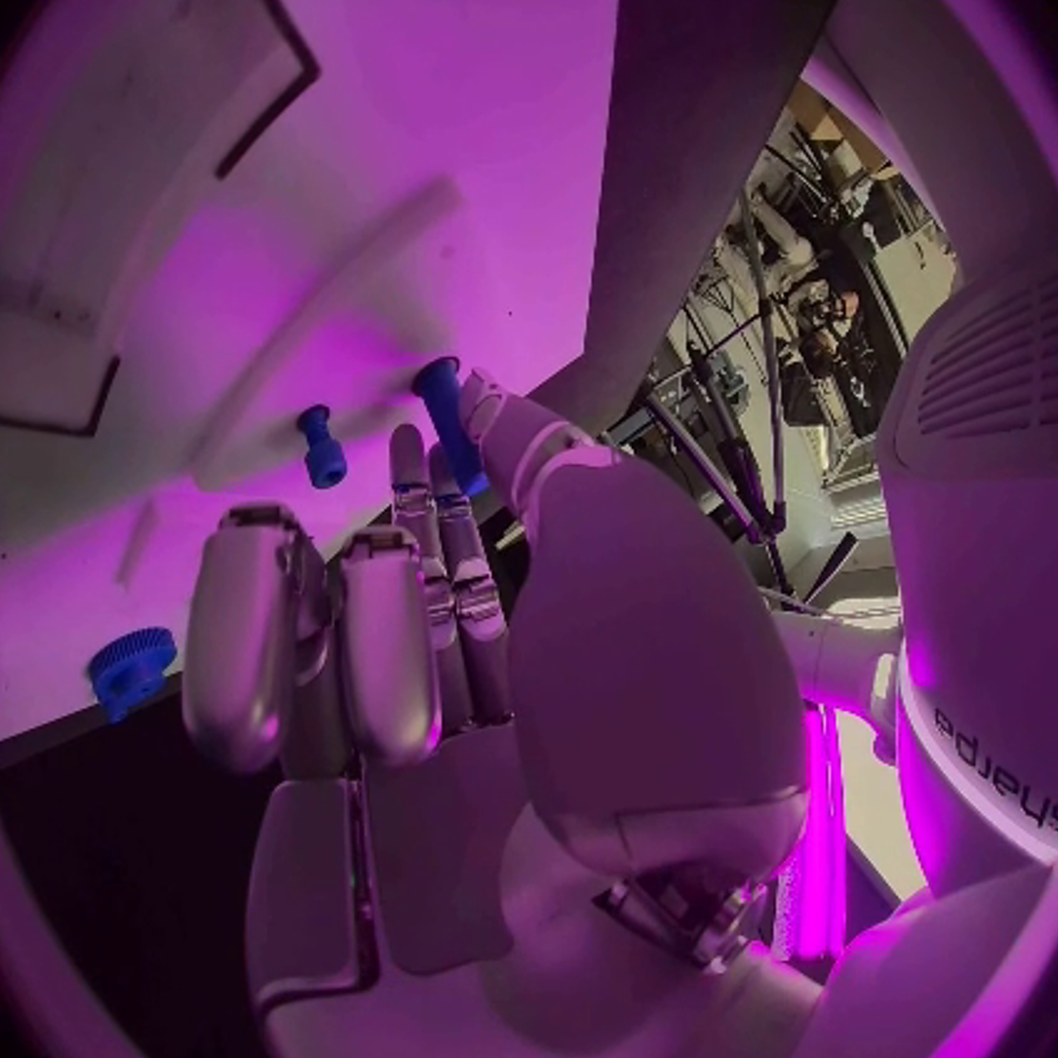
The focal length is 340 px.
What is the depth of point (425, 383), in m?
0.129
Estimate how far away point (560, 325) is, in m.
0.183
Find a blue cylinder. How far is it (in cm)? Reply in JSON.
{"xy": [328, 462], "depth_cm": 9.8}
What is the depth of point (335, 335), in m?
0.086
